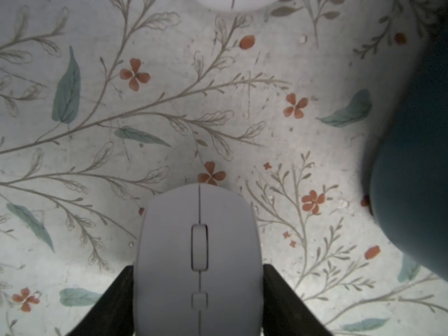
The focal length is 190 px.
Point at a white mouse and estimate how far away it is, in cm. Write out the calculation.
Position in the image: (199, 270)
Edge pixels: (136, 260), (261, 260)
Span in pixels = 261 − 136 = 125 px
True span ≈ 5.3 cm
Depth = focal length × true span ÷ span in pixels = 190 × 5.3 ÷ 125 = 8.1 cm
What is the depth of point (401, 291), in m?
0.11
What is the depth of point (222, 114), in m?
0.10
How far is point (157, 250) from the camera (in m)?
0.08
